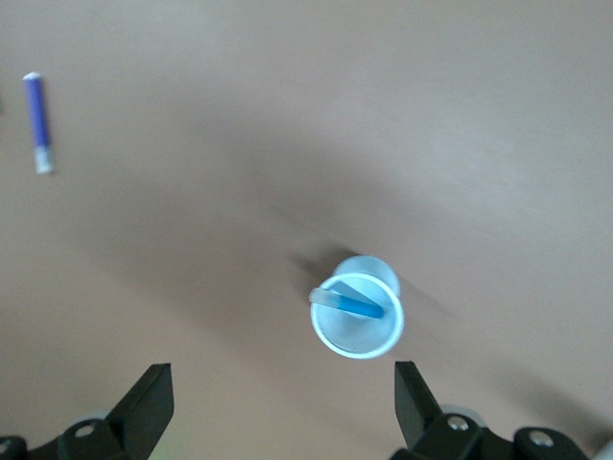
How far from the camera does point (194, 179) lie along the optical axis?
19.35 inches

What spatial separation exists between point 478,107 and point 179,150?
1.181 ft

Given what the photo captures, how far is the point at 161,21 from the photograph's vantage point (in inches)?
18.31

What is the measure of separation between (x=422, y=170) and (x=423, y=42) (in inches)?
5.34

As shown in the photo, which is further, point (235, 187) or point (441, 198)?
point (235, 187)

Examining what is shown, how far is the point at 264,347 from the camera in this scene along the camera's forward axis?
511 millimetres

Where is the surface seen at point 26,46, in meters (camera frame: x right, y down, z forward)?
(-0.384, -0.252, 0.515)

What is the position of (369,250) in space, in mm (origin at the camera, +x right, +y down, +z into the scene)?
(76, 25, 454)

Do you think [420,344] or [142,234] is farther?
[142,234]

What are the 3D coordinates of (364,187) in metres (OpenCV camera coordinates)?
(0.068, -0.050, 0.443)

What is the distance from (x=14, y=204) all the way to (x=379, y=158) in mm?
546

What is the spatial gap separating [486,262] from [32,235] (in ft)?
2.095

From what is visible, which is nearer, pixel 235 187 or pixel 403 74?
pixel 403 74

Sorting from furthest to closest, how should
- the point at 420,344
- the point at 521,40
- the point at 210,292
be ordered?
the point at 210,292 > the point at 420,344 > the point at 521,40

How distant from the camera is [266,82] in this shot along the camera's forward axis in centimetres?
44.8

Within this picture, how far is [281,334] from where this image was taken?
0.501 meters

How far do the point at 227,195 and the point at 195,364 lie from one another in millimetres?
253

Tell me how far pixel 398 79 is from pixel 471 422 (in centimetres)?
38.4

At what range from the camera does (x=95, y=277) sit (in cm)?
55.6

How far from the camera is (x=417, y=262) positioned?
17.46 inches

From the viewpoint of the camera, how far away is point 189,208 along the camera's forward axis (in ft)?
1.641

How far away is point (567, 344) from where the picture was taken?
16.52 inches

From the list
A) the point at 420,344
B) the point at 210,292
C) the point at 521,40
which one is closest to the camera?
the point at 521,40
